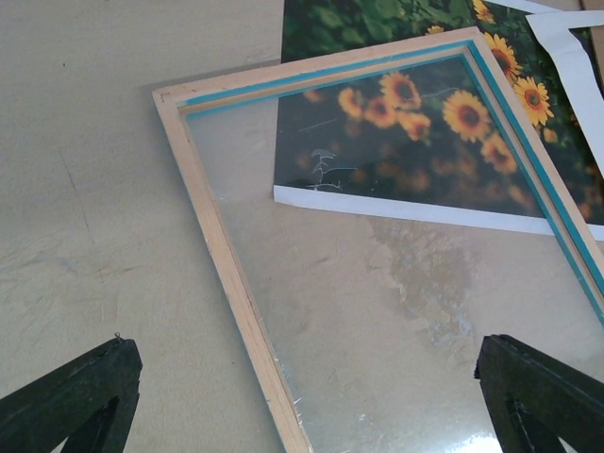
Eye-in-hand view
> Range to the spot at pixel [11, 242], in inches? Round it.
About 10 inches.
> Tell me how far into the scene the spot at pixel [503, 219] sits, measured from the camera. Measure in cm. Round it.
About 35 centimetres.
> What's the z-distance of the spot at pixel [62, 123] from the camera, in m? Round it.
About 0.28 metres.
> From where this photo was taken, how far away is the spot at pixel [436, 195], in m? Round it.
About 0.34 metres.
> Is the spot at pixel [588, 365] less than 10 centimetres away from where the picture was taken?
No.
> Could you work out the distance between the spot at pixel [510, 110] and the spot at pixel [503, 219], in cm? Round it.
About 11 centimetres.
